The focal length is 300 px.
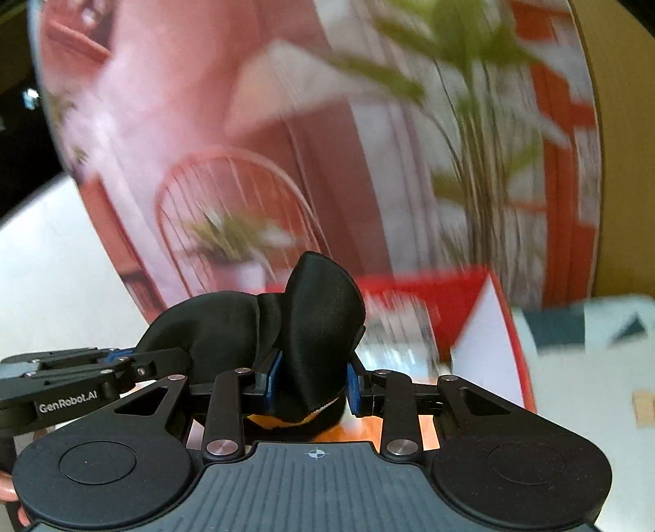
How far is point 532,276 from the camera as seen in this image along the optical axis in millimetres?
429

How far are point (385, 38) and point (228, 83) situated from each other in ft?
0.888

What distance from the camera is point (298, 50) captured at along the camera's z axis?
36.7 centimetres

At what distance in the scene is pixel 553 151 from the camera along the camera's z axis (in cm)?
31.4

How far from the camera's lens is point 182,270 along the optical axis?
741mm

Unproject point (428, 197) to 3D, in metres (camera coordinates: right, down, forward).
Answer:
(0.181, -0.137, 0.444)

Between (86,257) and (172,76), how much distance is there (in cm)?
84.3

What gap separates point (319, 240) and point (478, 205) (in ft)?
0.946

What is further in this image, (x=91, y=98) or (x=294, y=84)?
(x=91, y=98)

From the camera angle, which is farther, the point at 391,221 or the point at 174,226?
the point at 174,226

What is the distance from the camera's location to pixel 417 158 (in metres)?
0.415

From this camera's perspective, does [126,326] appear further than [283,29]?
Yes

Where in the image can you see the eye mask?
(319, 323)

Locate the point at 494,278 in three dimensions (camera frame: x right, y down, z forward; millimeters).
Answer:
(174, -6, 258)

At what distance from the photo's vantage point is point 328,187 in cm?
49.4

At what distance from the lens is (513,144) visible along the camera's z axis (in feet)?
1.113

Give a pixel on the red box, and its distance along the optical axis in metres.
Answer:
[488, 315], 0.251 metres

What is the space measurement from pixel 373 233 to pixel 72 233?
1.100 metres

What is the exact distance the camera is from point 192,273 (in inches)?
28.83
